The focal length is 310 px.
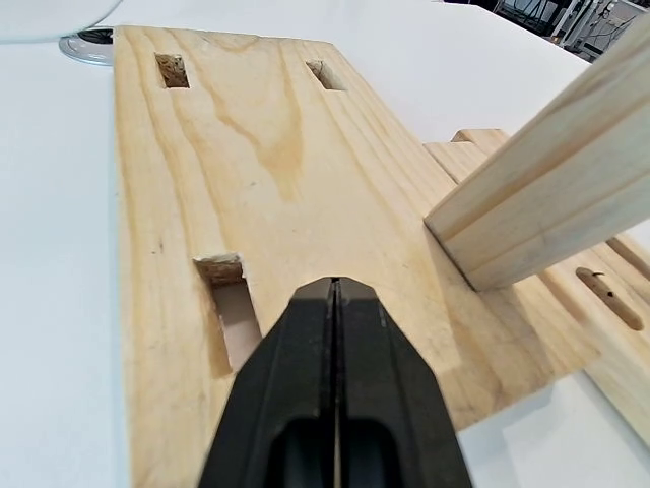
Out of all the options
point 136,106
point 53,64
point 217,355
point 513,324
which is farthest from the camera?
point 53,64

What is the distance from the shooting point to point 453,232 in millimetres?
118

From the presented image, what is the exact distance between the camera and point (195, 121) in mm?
141

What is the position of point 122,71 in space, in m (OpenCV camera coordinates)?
(-0.106, -0.099, 0.156)

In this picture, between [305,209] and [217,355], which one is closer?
[217,355]

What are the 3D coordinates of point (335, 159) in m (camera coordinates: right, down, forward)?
(0.002, -0.051, 0.146)

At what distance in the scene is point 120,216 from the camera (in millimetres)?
107

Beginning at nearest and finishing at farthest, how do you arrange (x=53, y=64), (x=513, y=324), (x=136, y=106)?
(x=513, y=324) → (x=136, y=106) → (x=53, y=64)

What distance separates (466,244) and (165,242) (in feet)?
0.352

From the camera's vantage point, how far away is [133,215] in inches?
4.27

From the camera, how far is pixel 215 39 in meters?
0.195

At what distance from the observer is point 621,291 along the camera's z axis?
0.500ft

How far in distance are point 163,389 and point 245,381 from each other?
3.3 centimetres

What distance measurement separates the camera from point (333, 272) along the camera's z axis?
10.9 centimetres

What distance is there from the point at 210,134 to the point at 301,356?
0.385 feet

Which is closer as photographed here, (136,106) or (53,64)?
(136,106)

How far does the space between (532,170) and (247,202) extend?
0.321ft

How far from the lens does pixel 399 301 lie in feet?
0.352

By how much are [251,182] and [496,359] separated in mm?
111

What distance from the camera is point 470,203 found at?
0.108m

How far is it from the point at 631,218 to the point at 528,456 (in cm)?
8.6

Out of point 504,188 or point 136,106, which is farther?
point 136,106

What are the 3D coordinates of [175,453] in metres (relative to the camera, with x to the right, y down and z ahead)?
(-0.037, 0.044, 0.073)
